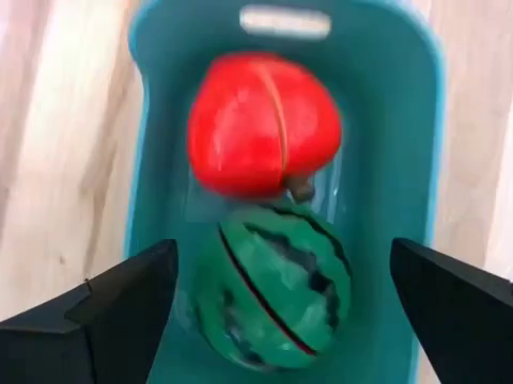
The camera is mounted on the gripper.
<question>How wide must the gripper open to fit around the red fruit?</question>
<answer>2.2 inches.</answer>
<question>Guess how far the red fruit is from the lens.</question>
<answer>4.5 inches.</answer>
